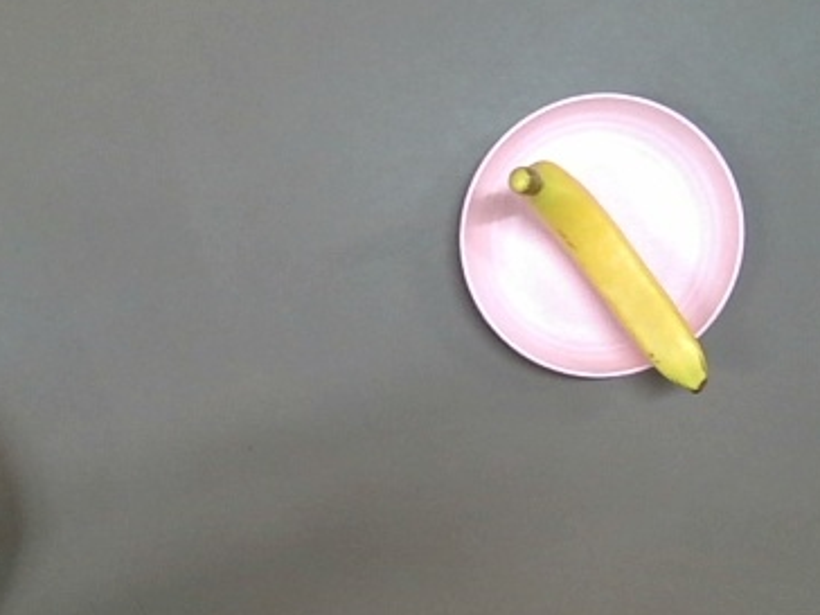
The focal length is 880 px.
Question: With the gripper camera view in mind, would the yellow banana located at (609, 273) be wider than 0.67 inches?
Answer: Yes.

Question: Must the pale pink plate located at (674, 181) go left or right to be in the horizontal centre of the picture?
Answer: Left.

